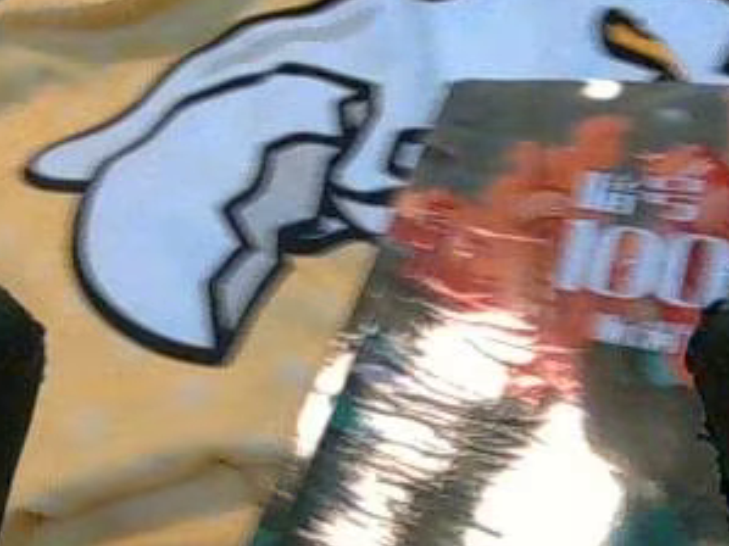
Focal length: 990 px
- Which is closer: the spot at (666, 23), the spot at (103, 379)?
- the spot at (103, 379)
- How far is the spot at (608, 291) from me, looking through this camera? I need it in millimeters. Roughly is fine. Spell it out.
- two hundred sixty-nine millimetres
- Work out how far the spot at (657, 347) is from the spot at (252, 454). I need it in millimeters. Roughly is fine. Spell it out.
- one hundred ten millimetres
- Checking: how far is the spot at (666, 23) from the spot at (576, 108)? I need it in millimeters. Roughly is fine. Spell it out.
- eighty millimetres
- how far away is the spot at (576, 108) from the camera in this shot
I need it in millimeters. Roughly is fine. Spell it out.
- three hundred eleven millimetres
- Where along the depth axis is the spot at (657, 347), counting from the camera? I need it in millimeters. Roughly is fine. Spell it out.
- two hundred fifty-six millimetres
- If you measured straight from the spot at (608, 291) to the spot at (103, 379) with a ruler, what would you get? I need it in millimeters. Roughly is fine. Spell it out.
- one hundred forty-seven millimetres
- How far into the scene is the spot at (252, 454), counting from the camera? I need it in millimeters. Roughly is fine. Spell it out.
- two hundred sixty-eight millimetres
